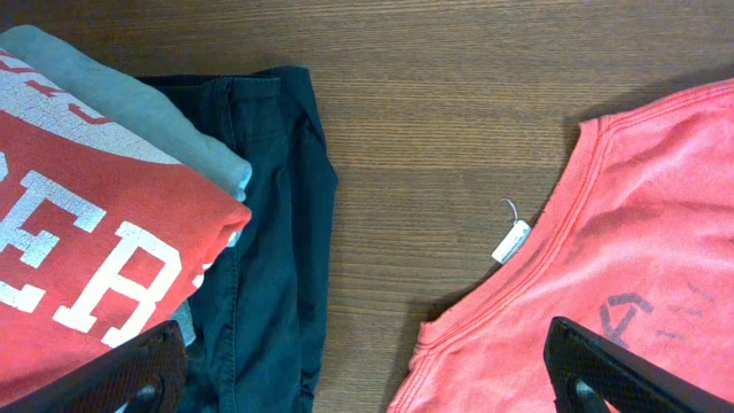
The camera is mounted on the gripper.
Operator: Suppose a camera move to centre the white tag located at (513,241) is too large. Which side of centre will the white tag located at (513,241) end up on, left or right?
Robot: left
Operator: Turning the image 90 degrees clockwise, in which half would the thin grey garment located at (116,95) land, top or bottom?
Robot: top
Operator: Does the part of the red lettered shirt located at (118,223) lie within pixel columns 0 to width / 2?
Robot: yes
